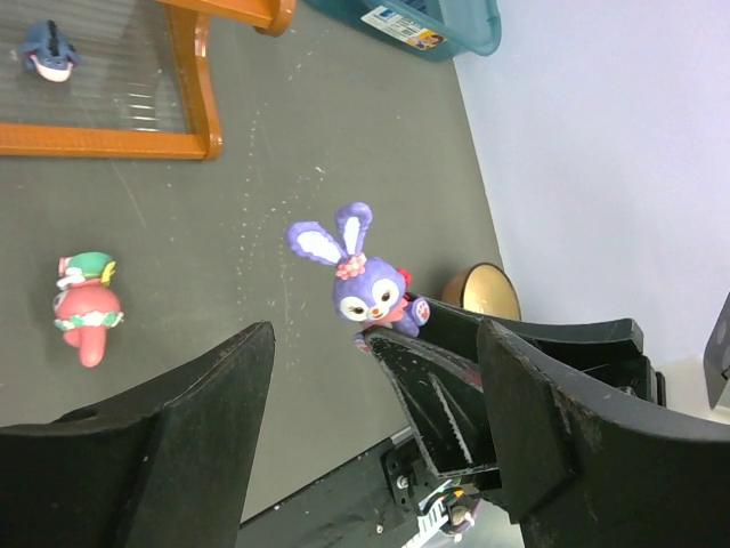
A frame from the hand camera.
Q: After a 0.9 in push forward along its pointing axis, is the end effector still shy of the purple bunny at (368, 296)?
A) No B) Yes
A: B)
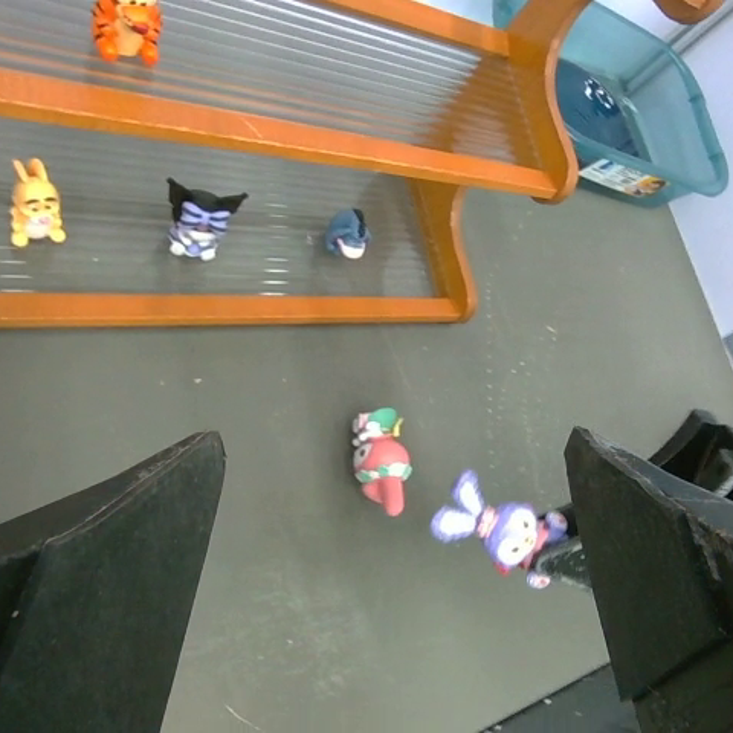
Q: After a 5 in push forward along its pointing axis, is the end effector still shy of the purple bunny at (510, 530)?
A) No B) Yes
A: A)
